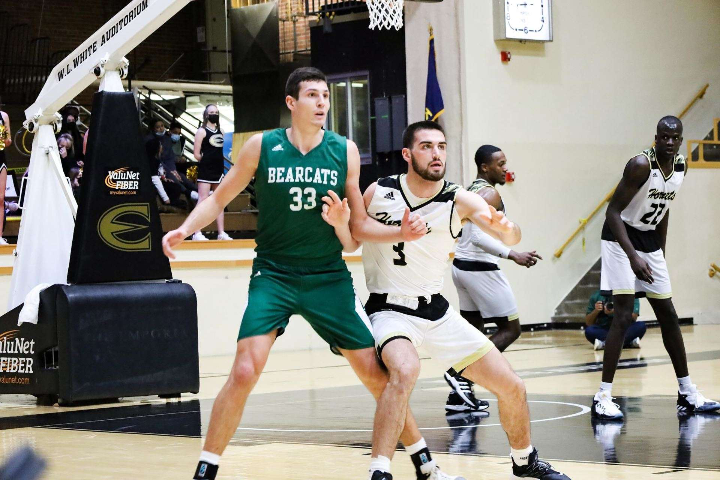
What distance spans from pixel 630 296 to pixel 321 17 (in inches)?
481

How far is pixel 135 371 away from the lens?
842 cm

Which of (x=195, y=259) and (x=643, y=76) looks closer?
(x=195, y=259)

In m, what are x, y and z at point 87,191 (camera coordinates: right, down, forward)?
(-2.21, -0.40, 8.41)

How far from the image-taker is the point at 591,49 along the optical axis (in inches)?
678

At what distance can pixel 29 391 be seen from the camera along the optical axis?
28.1 ft

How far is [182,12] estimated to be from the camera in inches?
979

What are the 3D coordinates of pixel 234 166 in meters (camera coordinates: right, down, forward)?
(-0.58, -0.34, 4.77)

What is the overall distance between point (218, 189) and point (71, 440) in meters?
2.65

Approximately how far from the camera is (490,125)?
1617cm

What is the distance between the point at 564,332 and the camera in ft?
52.2

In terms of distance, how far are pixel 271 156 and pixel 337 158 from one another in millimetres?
309

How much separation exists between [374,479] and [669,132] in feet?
12.4

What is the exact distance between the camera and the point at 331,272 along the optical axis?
472cm

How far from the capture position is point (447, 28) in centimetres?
1605

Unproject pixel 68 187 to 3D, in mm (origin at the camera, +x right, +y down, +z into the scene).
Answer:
(-2568, -461, 9156)

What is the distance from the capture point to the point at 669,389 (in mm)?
8375

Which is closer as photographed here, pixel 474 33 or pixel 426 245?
pixel 426 245

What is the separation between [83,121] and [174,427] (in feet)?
49.3

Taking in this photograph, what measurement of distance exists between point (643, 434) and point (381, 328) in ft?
7.26

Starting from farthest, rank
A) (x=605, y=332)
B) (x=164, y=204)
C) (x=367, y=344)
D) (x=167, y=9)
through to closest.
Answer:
1. (x=164, y=204)
2. (x=605, y=332)
3. (x=167, y=9)
4. (x=367, y=344)

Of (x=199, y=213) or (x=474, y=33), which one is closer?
(x=199, y=213)

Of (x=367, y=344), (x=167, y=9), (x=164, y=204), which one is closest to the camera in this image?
(x=367, y=344)
